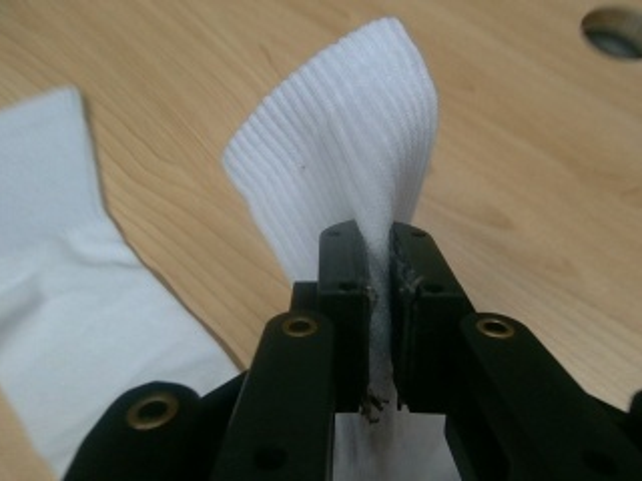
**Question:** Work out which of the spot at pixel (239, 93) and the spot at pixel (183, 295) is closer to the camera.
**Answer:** The spot at pixel (183, 295).

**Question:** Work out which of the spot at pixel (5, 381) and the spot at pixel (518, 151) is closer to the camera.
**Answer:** The spot at pixel (5, 381).

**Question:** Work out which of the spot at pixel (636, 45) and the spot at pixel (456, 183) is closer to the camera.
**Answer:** The spot at pixel (456, 183).

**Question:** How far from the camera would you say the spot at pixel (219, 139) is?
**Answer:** Approx. 250 mm.

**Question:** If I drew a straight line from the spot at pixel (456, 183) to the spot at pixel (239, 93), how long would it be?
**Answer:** Approx. 138 mm.

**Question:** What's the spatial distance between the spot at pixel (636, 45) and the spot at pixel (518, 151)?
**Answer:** Approx. 130 mm.

